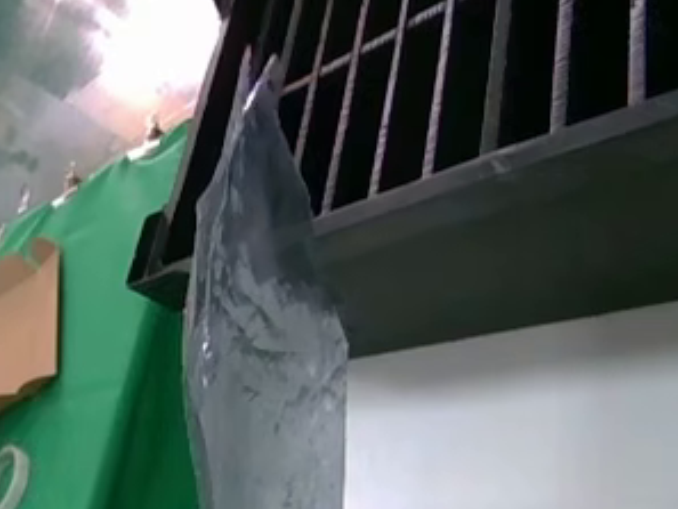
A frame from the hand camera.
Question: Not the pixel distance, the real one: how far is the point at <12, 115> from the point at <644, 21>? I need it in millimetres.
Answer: Approximately 4366mm.

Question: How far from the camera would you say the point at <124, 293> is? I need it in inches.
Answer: Approximately 40.1in.

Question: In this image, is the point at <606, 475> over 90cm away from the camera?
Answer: No.

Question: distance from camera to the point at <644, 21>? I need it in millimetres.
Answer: Approximately 419mm.

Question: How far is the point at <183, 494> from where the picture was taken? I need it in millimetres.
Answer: Approximately 924mm.

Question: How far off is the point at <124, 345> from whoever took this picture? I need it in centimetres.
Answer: Approximately 96.3cm.

